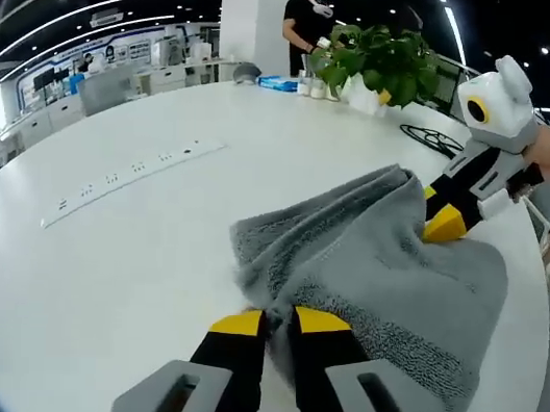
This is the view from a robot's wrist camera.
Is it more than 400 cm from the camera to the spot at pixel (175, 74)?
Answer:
No
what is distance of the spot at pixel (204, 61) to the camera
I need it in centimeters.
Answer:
Approximately 223.4 cm
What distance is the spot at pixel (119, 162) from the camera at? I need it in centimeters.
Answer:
Approximately 27.3 cm
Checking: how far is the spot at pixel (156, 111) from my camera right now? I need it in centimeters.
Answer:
Approximately 47.6 cm
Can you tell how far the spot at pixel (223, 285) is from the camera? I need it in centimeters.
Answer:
Approximately 14.6 cm
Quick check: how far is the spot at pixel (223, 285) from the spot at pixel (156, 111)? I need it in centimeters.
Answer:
Approximately 52.2 cm
